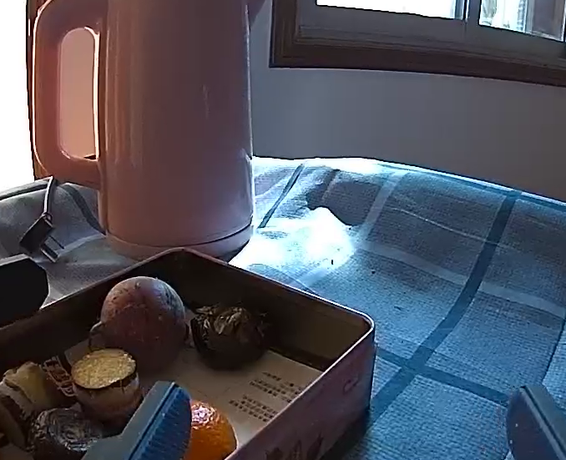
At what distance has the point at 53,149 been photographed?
0.395m

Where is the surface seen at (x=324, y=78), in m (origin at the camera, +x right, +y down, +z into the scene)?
(0.093, -0.364, 1.190)

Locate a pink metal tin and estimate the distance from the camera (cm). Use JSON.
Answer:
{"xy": [308, 430], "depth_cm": 20.2}

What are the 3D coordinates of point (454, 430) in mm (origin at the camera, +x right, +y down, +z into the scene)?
(85, 102, 235)

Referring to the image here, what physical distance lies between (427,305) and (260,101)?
89.1 cm

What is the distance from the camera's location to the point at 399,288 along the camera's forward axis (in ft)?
1.199

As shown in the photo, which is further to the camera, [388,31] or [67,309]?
[388,31]

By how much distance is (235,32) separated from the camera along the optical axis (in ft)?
1.250

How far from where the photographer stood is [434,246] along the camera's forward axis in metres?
0.388

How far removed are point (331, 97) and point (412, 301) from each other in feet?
3.086

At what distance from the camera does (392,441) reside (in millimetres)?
232

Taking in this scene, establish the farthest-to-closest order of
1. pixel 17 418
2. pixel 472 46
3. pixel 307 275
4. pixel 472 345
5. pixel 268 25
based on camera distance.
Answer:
pixel 472 46
pixel 268 25
pixel 307 275
pixel 472 345
pixel 17 418

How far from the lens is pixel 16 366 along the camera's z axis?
0.244 meters

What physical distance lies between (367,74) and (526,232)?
941 mm

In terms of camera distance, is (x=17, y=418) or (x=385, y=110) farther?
(x=385, y=110)

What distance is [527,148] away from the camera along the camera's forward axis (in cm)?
152.2

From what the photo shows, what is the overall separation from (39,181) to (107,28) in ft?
0.686

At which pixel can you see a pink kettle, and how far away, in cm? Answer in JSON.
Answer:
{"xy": [149, 113], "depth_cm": 38.0}

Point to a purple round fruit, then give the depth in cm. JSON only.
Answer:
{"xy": [143, 317], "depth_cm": 25.7}

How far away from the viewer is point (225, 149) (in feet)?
1.334
